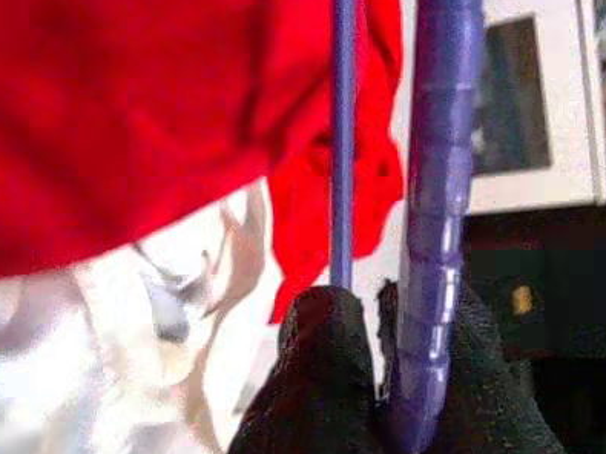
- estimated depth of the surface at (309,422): 6.2 centimeters.
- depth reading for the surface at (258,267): 24.9 centimeters.
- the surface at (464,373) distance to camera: 6.7 centimeters.
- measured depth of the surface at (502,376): 6.9 centimeters.
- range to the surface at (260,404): 7.0 centimeters.
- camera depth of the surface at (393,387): 6.2 centimeters.
